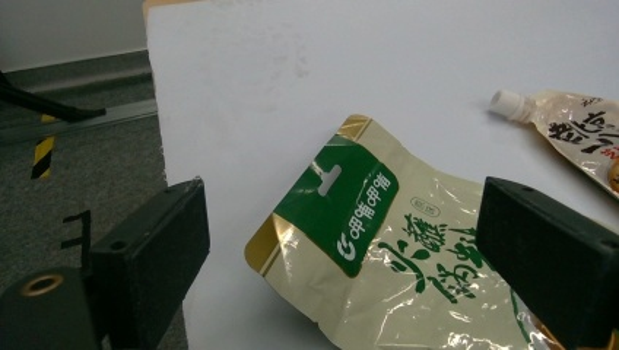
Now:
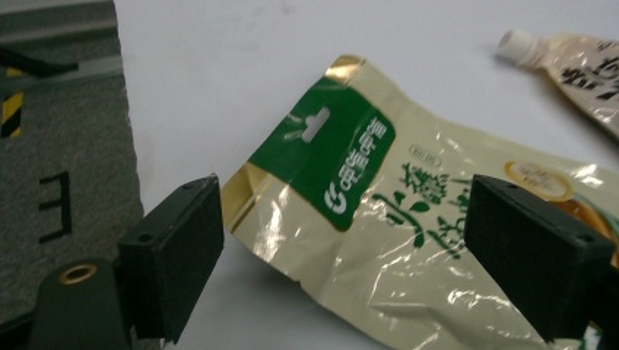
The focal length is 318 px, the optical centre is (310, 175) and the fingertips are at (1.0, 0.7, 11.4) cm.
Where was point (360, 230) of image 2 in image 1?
[368, 276]
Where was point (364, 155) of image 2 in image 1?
[371, 206]
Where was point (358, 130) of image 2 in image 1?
[365, 184]
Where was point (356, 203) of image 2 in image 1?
[364, 251]
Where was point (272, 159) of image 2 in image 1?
[292, 211]
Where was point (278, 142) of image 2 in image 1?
[297, 195]
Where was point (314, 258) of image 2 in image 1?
[329, 301]
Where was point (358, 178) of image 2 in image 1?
[365, 228]
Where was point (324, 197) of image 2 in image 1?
[337, 246]
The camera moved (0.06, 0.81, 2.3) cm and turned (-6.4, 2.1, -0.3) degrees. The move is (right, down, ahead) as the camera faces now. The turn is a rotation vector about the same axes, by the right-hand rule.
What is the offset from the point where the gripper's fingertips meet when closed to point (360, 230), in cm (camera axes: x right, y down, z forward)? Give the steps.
Same point in image 1: (368, 276)
Lens distortion: small
Corrected for the turn = (368, 276) rotated by (6.4, -2.1, 0.3) degrees = (354, 238)
Disparity in y = 238 − 230 = 8 px, too small to triangulate
Depth ≈ 14.0 cm
Right of the camera = (x − centre x) × depth / focal length = (360 − 310) × 14.0 / 318 = 2.2 cm
Down from the camera = (y − centre y) × depth / focal length = (230 − 175) × 14.0 / 318 = 2.4 cm
From the fingertips = (right, down, depth) − fingertips = (2.2, 2.4, 14.0) − (1.0, 0.7, 11.4) = (1.2, 1.7, 2.6) cm
Would closing now pinch that exact spot? no
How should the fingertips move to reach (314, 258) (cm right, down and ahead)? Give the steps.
Same point in image 1: (329, 301)
Lens distortion: small
Corrected for the turn = (329, 301) rotated by (6.4, -2.1, 0.3) degrees = (316, 261)
Disparity in y = 261 − 258 = 3 px, too small to triangulate
Depth ≈ 12.1 cm
Right of the camera = (x − centre x) × depth / focal length = (314 − 310) × 12.1 / 318 = 0.2 cm
Down from the camera = (y − centre y) × depth / focal length = (258 − 175) × 12.1 / 318 = 3.2 cm
From the fingertips = (right, down, depth) − fingertips = (0.2, 3.2, 12.1) − (1.0, 0.7, 11.4) = (-0.8, 2.5, 0.7) cm
Would closing now pinch that exact spot? no
